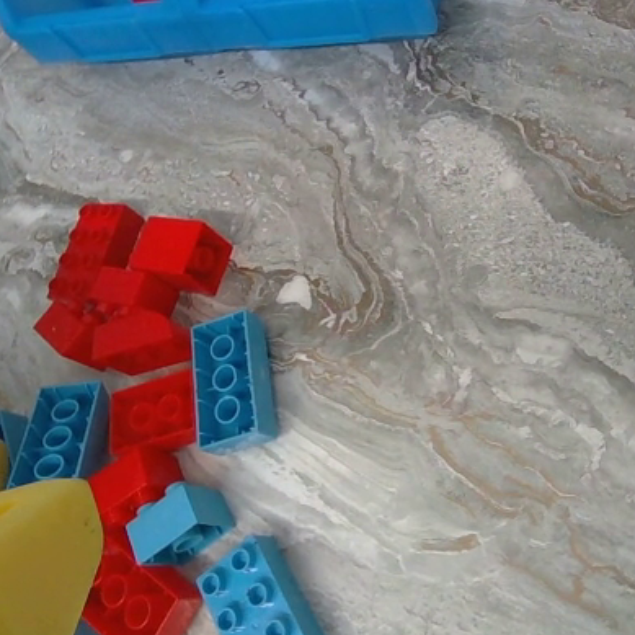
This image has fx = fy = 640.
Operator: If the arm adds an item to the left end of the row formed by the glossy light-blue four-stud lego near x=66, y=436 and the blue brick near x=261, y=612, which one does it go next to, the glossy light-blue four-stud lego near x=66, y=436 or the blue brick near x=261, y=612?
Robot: the glossy light-blue four-stud lego
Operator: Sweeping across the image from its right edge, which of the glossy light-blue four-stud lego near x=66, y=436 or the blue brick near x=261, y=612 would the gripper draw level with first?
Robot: the blue brick
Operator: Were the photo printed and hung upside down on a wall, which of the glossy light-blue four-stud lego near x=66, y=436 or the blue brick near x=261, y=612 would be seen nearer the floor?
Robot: the glossy light-blue four-stud lego
